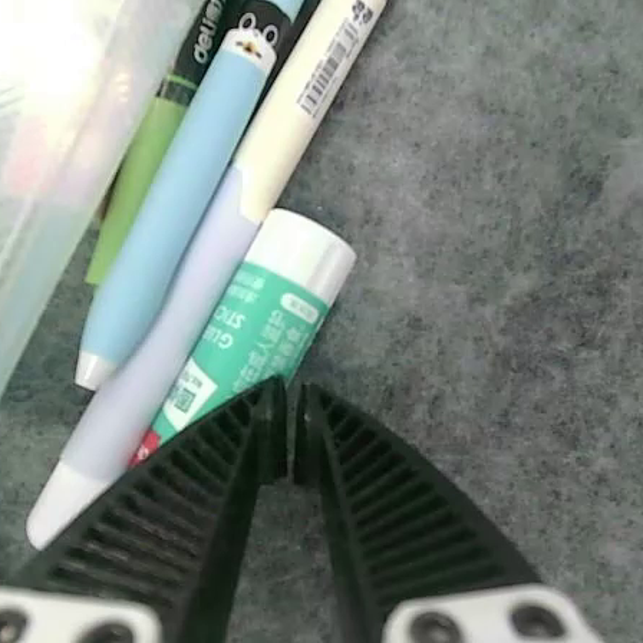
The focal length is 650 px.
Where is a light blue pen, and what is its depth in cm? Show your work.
Position in the image: (190, 162)
Opposite edges: (167, 152), (219, 179)
Size in the image = sqrt((219 - 167)**2 + (179 - 152)**2) = 59 px
Physical size ~ 1.1 cm
Distance from the camera = focal length * physical size / size in the image = 650 * 1.1 / 59 = 12.1 cm
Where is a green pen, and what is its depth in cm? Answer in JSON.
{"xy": [135, 178], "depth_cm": 13.0}
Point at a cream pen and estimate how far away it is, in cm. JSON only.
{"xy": [296, 96], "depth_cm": 13.2}
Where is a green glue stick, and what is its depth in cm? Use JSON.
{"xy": [253, 332], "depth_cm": 12.3}
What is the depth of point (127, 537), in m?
0.09
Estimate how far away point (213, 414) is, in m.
0.11
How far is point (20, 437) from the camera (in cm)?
12.9
